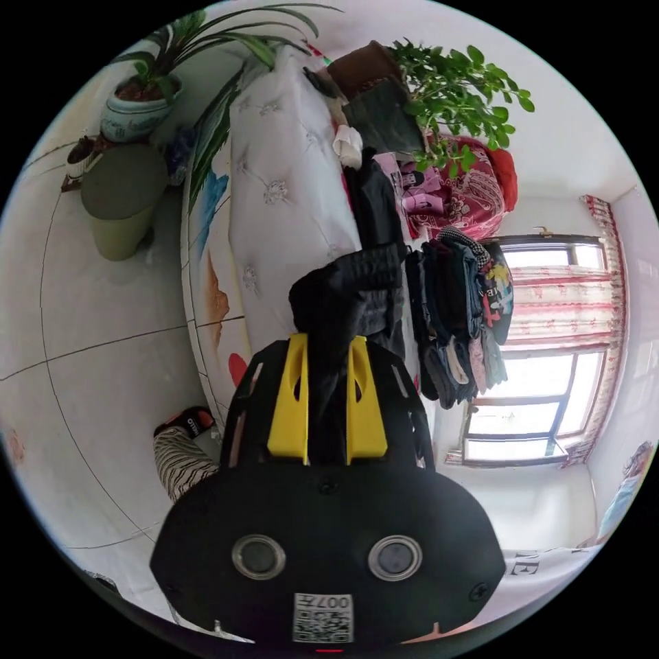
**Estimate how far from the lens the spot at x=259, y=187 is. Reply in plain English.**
The camera sees the spot at x=259, y=187 at a depth of 191 mm.

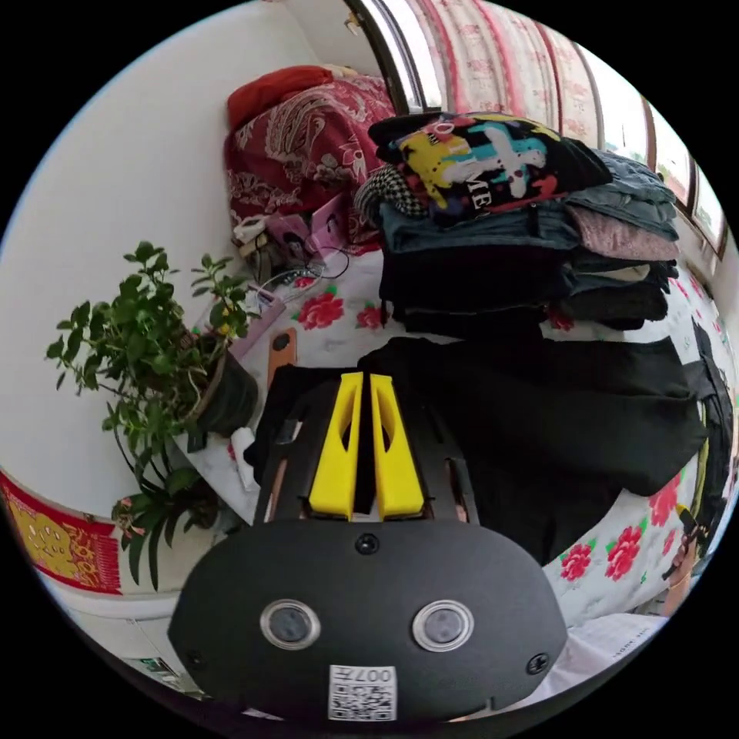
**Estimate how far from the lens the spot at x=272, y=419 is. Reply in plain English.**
The camera sees the spot at x=272, y=419 at a depth of 406 mm.

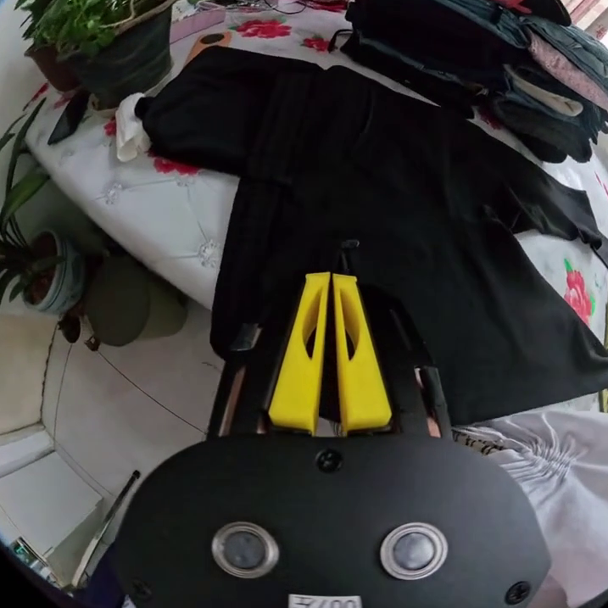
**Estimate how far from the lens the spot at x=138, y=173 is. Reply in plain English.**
The camera sees the spot at x=138, y=173 at a depth of 260 mm.

